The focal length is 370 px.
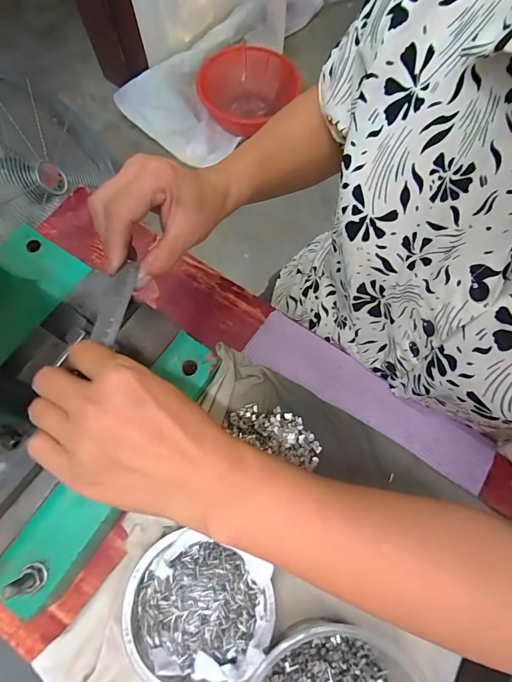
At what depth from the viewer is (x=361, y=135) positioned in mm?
269

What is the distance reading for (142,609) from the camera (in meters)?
0.326

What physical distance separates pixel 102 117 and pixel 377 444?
1.700m

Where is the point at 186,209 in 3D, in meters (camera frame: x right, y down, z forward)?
(-0.053, -0.100, 0.282)

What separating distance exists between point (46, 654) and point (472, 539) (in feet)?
1.173

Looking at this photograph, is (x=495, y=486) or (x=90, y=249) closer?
(x=495, y=486)

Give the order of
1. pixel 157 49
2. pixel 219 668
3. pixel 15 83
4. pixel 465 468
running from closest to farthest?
pixel 219 668 < pixel 465 468 < pixel 15 83 < pixel 157 49

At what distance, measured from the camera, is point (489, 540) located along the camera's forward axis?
0.191 m

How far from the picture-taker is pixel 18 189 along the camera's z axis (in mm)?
882

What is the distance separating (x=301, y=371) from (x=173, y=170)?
23.0 cm

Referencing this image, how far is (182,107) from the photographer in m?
1.404

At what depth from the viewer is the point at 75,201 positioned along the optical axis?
460 mm

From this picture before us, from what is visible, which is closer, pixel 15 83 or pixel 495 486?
pixel 495 486

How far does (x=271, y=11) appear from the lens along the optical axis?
5.255ft

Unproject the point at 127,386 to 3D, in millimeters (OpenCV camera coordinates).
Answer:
(-67, 23, 193)

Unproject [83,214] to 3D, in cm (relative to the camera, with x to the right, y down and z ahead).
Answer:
(-21.3, -15.6, 45.9)

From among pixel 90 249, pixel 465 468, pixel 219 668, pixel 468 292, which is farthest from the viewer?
pixel 90 249

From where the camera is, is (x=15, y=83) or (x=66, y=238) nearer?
(x=66, y=238)

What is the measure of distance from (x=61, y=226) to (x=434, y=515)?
0.480 metres

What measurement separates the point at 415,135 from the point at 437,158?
0.021 meters

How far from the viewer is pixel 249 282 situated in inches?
49.83

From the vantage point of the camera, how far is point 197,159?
4.518ft

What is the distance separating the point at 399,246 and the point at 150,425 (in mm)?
207
